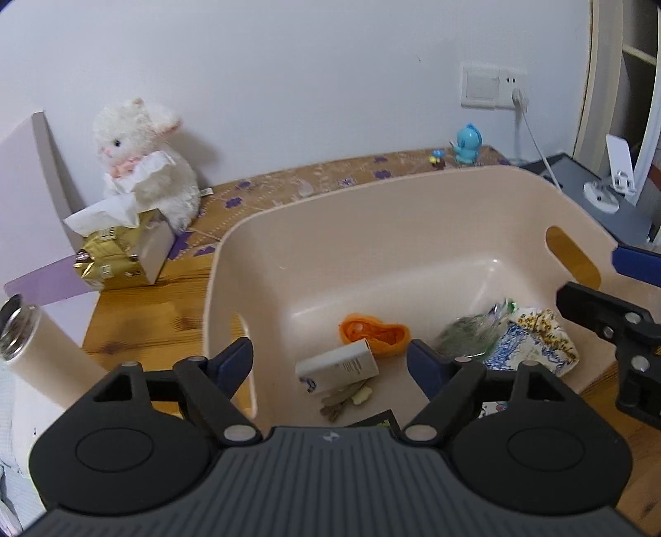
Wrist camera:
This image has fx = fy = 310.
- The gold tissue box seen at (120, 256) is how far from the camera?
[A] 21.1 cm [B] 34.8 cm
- [B]
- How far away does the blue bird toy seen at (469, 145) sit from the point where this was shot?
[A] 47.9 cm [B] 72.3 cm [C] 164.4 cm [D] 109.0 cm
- [A]
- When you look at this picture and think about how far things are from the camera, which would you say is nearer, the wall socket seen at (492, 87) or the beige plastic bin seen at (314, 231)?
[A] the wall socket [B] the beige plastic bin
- [B]
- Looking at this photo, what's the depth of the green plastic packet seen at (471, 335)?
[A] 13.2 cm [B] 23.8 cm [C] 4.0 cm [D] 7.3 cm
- [B]
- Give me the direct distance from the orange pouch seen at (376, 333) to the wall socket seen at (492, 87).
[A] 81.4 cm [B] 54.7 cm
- [B]
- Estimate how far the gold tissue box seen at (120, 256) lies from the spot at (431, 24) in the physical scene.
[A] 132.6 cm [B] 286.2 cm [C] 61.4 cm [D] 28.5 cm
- [C]
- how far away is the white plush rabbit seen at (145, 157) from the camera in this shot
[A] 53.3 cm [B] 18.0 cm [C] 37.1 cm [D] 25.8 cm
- [C]
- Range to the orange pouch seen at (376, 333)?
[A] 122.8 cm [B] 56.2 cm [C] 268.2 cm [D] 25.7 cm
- [D]
